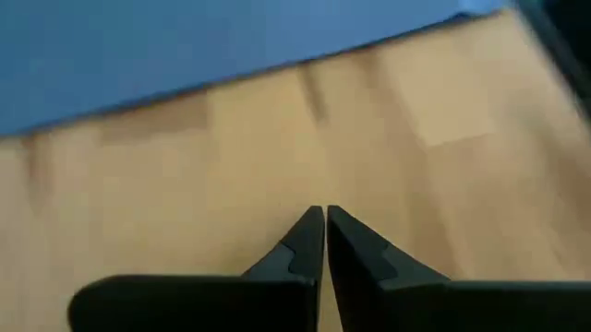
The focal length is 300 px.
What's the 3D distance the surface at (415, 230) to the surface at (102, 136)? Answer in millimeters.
128 millimeters.

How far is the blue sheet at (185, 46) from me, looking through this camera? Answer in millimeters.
135 millimeters.

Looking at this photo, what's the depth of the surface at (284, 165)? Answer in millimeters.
121 millimeters.

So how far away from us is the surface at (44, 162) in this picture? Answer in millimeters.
110 millimeters.

